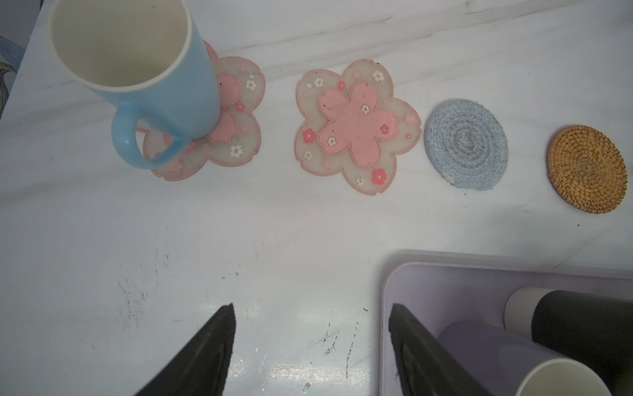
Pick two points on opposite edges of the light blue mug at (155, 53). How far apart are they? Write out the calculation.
Physical span ≈ 7.1 cm
Edges: (95, 93), (196, 27)
Apparent span = √((196 − 95)² + (93 − 27)²) = 121 px
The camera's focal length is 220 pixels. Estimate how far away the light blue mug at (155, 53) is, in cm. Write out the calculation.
Depth = focal length × physical span ÷ apparent span = 220 × 7.1 ÷ 121 = 12.9 cm
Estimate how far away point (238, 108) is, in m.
0.247
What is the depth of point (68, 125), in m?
0.226
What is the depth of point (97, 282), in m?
0.208
